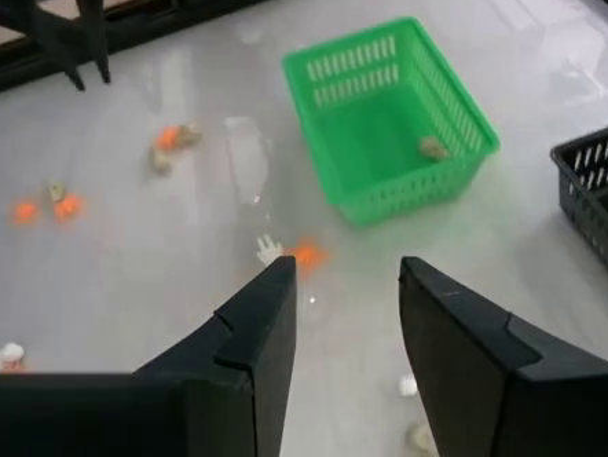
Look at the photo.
L/R offset to the green bin seen at (387, 113)	right by 5 cm
the green bin seen at (387, 113) depth	38 cm
